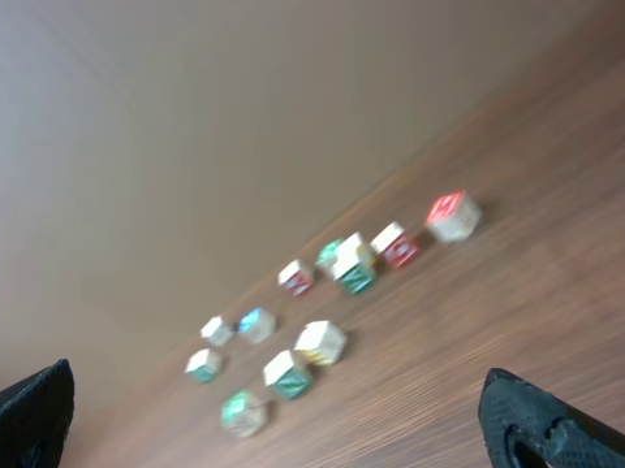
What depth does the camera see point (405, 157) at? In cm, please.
60.8 centimetres
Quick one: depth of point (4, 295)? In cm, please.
72.4 centimetres
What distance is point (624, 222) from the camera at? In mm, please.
296 millimetres
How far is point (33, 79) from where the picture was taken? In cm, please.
54.5 centimetres
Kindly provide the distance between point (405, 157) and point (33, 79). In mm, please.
528 millimetres
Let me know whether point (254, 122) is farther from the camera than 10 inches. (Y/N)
Y
